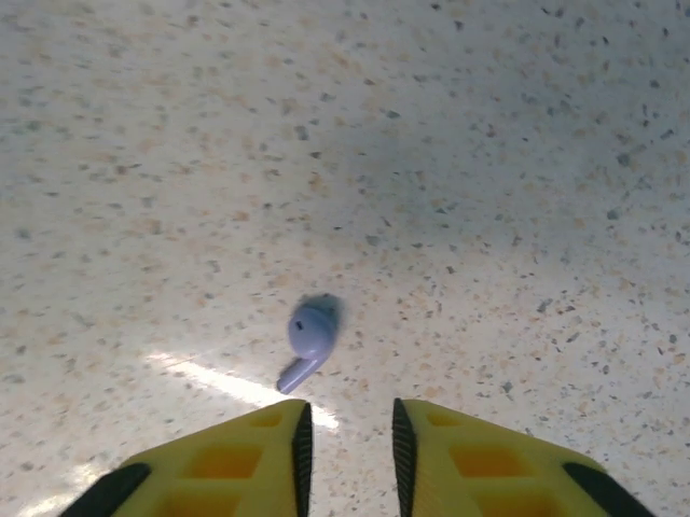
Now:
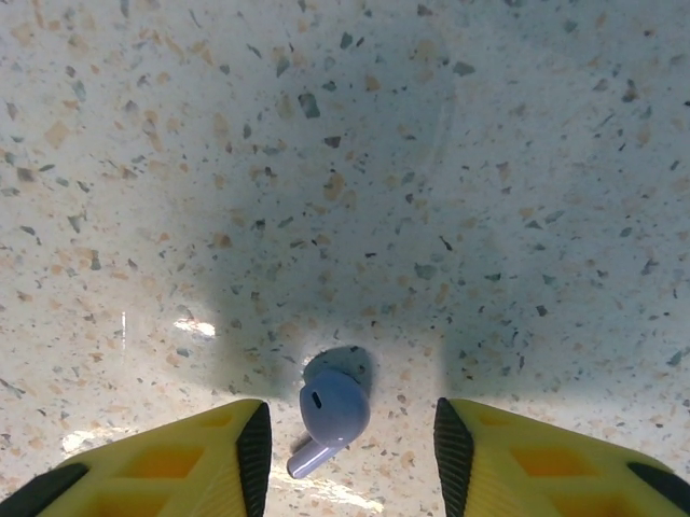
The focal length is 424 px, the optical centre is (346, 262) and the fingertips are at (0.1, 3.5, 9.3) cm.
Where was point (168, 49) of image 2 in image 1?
[221, 97]
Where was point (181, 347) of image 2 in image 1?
[208, 292]
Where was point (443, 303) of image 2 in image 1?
[385, 263]
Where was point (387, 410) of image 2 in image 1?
[348, 344]
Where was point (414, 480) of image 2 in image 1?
[368, 403]
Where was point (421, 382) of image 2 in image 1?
[371, 322]
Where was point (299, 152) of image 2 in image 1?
[294, 161]
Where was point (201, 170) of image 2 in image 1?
[232, 170]
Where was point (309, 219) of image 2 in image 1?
[299, 203]
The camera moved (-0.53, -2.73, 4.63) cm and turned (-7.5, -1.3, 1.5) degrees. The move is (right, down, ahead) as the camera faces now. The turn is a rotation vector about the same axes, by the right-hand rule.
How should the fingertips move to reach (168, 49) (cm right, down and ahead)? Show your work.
Same point in image 1: (221, 97)
Lens distortion: small
With the camera's turn undone = (221, 97) rotated by (7.5, 1.3, -1.5) degrees = (219, 34)
Disparity in x = 219 - 168 = 51 px
Pixels from centre = 219 - 346 = -127 px
Depth = (focal length × move right - pixels from centre × move ahead) / disparity = (424 × (-0.53) - (-127) × 4.63) / 51 = (-224.72 - (-588.01)) / 51 = 363.29 / 51 = 7.1 cm
Right of the camera = (x - centre x) × depth / focal length = (168 - 346) × 7.1 / 424 = -3.0 cm
Down from the camera = (y - centre y) × depth / focal length = (49 - 262) × 7.1 / 424 = -3.6 cm
From the fingertips = (right, down, depth) - fingertips = (-3.0, -3.6, 7.1) - (0.1, 3.5, 9.3) = (-3.1, -7.1, -2.2) cm
Would closing now pinch that exact spot? no
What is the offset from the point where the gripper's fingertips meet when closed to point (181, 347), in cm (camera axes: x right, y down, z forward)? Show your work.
Same point in image 1: (208, 292)
Lens distortion: small
With the camera's turn undone = (208, 292) rotated by (7.5, 1.3, -1.5) degrees = (219, 240)
Disparity in y = 240 - 347 = -107 px
Pixels from centre = 240 - 262 = -22 px
Depth = (focal length × move down - pixels from centre × move ahead) / disparity = (424 × (-2.73) - (-22) × 4.63) / (-107) = (-1157.52 - (-101.86)) / (-107) = -1055.66 / (-107) = 9.9 cm
Right of the camera = (x - centre x) × depth / focal length = (181 - 346) × 9.9 / 424 = -3.9 cm
Down from the camera = (y - centre y) × depth / focal length = (347 - 262) × 9.9 / 424 = 2.0 cm
From the fingertips = (right, down, depth) - fingertips = (-3.9, 2.0, 9.9) - (0.1, 3.5, 9.3) = (-4.0, -1.5, 0.6) cm
Would closing now pinch that exact spot? maybe
